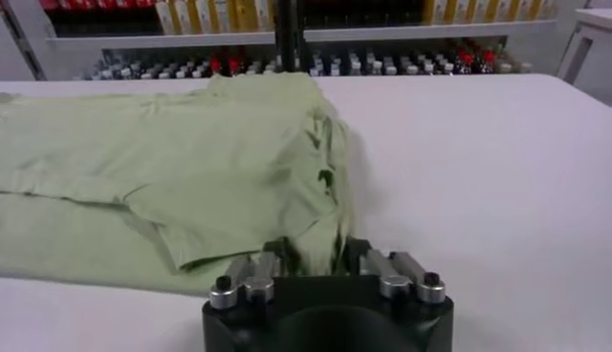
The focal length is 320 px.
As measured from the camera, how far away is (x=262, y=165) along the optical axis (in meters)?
0.324

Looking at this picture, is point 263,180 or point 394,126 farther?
point 394,126

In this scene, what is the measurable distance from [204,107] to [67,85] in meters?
0.304

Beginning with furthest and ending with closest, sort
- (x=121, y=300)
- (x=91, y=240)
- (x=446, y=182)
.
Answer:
(x=446, y=182), (x=91, y=240), (x=121, y=300)

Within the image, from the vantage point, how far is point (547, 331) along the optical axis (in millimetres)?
190

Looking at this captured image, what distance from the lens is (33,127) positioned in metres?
0.425

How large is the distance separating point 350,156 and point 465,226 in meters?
0.136

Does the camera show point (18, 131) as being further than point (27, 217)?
Yes

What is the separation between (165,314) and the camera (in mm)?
206

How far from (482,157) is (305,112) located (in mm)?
215

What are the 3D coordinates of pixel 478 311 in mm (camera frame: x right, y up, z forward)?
(108, -84, 201)

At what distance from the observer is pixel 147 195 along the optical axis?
29.5 cm

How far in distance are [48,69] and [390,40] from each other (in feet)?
4.591

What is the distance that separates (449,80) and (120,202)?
493 millimetres

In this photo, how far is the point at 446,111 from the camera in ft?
1.393

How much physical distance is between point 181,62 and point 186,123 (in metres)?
1.189

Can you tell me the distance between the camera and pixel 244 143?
364 mm

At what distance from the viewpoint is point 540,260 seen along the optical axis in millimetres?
231

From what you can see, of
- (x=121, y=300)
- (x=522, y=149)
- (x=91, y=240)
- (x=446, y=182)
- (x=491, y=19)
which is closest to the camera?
(x=121, y=300)

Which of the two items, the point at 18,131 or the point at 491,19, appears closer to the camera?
the point at 18,131

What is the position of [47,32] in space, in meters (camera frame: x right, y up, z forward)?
(-1.014, 0.571, 1.218)

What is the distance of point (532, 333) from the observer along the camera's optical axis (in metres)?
0.189

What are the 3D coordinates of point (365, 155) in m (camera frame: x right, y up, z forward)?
(0.062, 0.027, 0.348)
